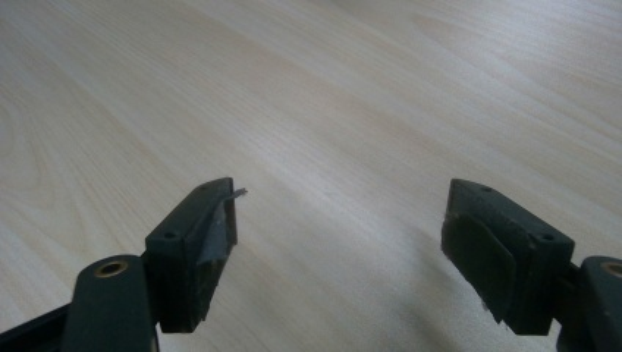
What depth does the camera see the spot at (x=304, y=198) at, in meters? Use a full sentence.
Answer:
From the look of it, the spot at (x=304, y=198) is 0.135 m from the camera.
Depth estimate for the spot at (x=471, y=276), please. Give it in meters. Use a full sentence.
Answer:
The spot at (x=471, y=276) sits 0.081 m from the camera.
How far back is the spot at (x=81, y=200) relative to the spot at (x=341, y=299), as seen by the camera, in meters? Use a full sentence.
Answer:
In this image, the spot at (x=81, y=200) is behind the spot at (x=341, y=299) by roughly 0.028 m.
Which is closer to the camera if you compare the spot at (x=477, y=175) and the spot at (x=335, y=35)? Use a full sentence.
Answer:
Of the spot at (x=477, y=175) and the spot at (x=335, y=35), nearest the camera position is the spot at (x=477, y=175).
Could you tell me how far apart the spot at (x=349, y=163) and the spot at (x=81, y=200) really are, in meters? Use a full sentence.
Answer:
The vector from the spot at (x=349, y=163) to the spot at (x=81, y=200) has a length of 0.123 m.
How far is the spot at (x=477, y=175) away from the spot at (x=304, y=198), in meters? Use a full sentence.
Answer:
distance from the spot at (x=477, y=175) to the spot at (x=304, y=198) is roughly 0.073 m
